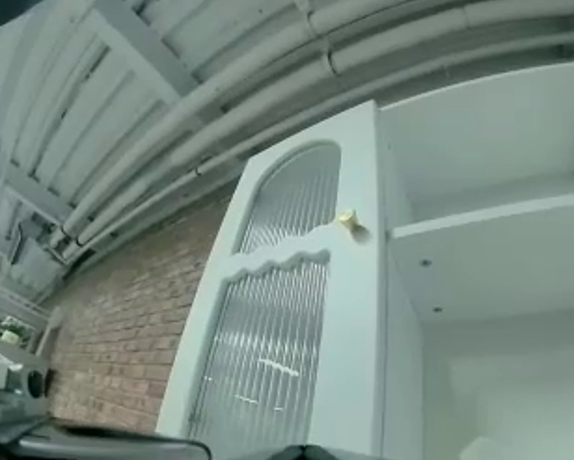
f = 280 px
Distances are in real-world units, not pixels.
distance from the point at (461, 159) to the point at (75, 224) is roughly 95.6 inches
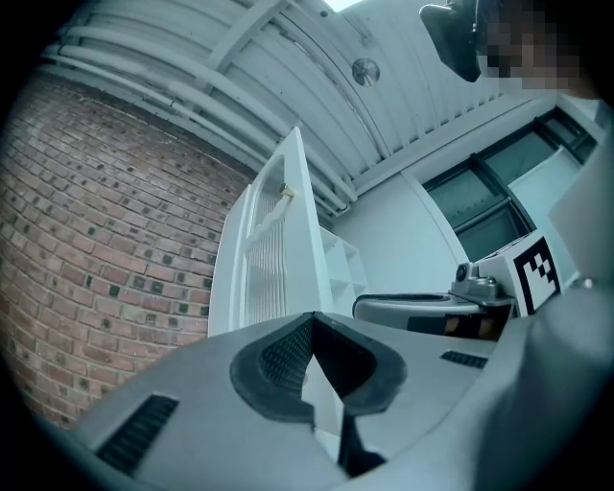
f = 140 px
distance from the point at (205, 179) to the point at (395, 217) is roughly 62.5 inches
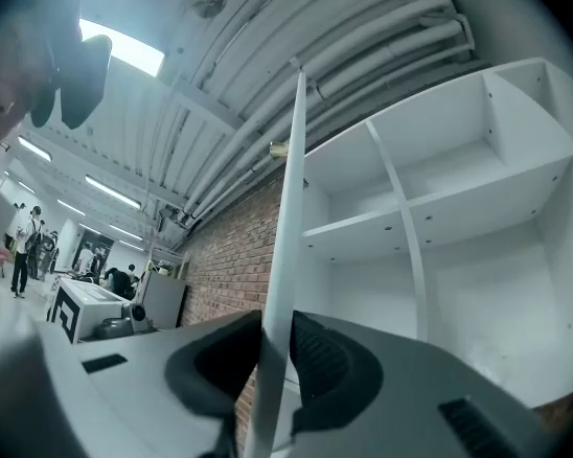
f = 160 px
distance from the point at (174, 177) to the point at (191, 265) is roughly 54.2 inches
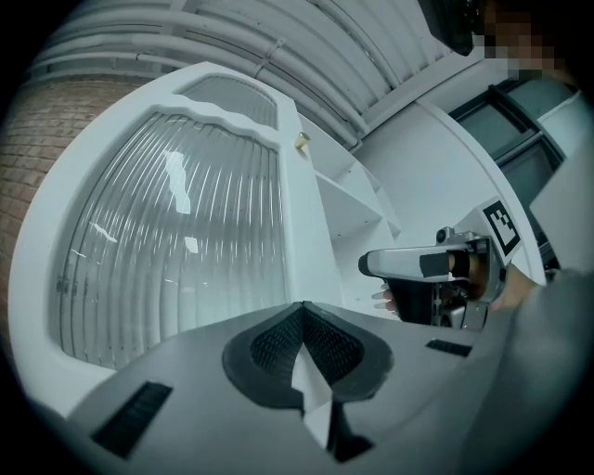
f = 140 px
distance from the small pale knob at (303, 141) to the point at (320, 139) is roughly 14.3 inches
